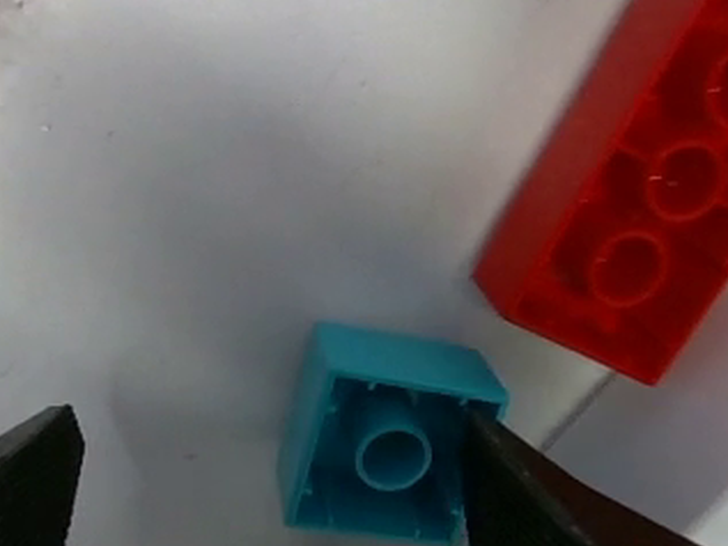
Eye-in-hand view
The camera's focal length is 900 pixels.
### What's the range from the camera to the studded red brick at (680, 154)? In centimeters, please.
14.2 centimeters

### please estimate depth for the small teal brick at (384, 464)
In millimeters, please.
155 millimeters

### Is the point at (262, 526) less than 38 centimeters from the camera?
Yep

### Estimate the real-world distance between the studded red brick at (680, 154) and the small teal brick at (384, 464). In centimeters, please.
6.9 centimeters

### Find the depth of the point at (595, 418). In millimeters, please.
173 millimeters

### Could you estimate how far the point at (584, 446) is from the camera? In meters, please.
0.171 meters

